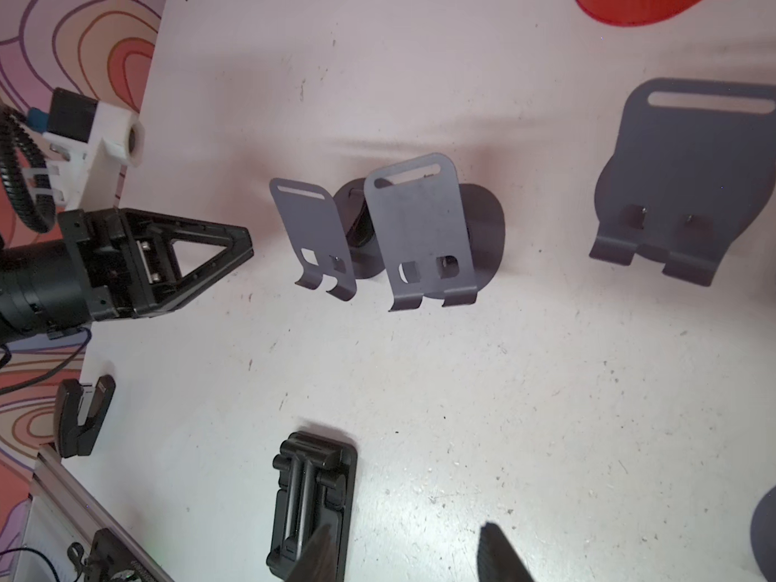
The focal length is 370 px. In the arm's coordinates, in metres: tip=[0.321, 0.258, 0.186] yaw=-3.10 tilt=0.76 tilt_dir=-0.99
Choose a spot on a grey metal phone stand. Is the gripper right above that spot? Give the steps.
Grey metal phone stand: pixel (690, 174)
Spot straight below the gripper: (527, 456)
Offset right in the picture ≈ 0.089 m
Offset up in the picture ≈ 0.130 m
Picture right, in the arm's axes = (cos(yaw), sin(yaw)) = (cos(-3.10), sin(-3.10)) = (-0.999, -0.042)
Picture up, in the arm's axes = (-sin(yaw), cos(yaw)) = (0.042, -0.999)
Move = offset right · picture right + offset up · picture up = 0.089 · (-0.999, -0.042) + 0.130 · (0.042, -0.999) = (-0.083, -0.134) m
Target = tip + move = (0.321, 0.258) + (-0.083, -0.134) = (0.238, 0.124) m
Length of the move = √((-0.083)² + (-0.134)²) = 0.158 m
Lined up (within 0.02 m)? 0.158 ≥ 0.02, so no
